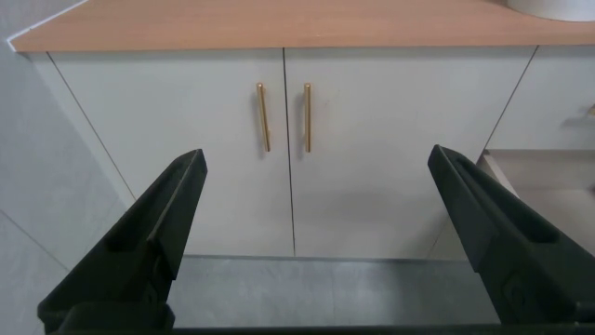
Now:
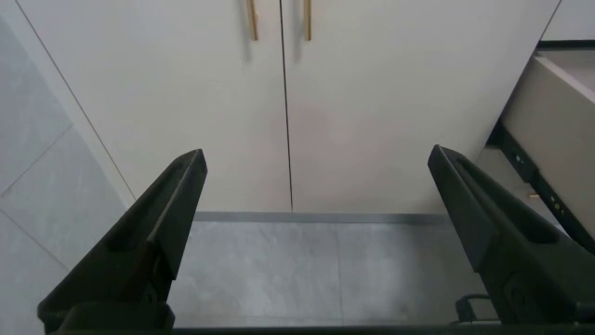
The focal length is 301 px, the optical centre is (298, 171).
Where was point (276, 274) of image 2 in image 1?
[281, 308]
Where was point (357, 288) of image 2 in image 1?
[348, 320]
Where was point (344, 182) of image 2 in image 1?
[337, 236]
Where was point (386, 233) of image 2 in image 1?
[375, 272]
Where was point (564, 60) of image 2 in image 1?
[508, 158]
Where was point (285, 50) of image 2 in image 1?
[290, 152]
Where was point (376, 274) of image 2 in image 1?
[365, 307]
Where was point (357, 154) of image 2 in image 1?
[348, 217]
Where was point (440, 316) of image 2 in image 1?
out of view
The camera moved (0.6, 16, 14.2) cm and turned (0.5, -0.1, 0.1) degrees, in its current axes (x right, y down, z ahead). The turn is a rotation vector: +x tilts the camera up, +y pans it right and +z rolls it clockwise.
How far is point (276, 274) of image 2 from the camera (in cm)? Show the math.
Match in image 1: (281, 308)
Lens distortion: small
Corrected for the turn = (281, 308) rotated by (-0.5, 0.1, -0.1) degrees = (282, 311)
Shift in y = 311 − 274 = 37 px
Pixels from centre = 311 − 171 = 140 px
Depth = (focal length × move down − pixels from centre × move ahead) ÷ shift = (301 × 16 − 140 × 14.2) ÷ 37 = (4816 − 1988) ÷ 37 = 2828 ÷ 37 = 76.4 cm
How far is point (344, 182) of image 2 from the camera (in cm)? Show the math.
Match in image 1: (337, 236)
Lens distortion: small
Corrected for the turn = (337, 236) rotated by (-0.5, 0.1, -0.1) degrees = (338, 239)
Shift in y = 239 − 182 = 57 px
Pixels from centre = 239 − 171 = 68 px
Depth = (focal length × move down − pixels from centre × move ahead) ÷ shift = (301 × 16 − 68 × 14.2) ÷ 57 = (4816 − 965.6) ÷ 57 = 3850.4 ÷ 57 = 67.6 cm
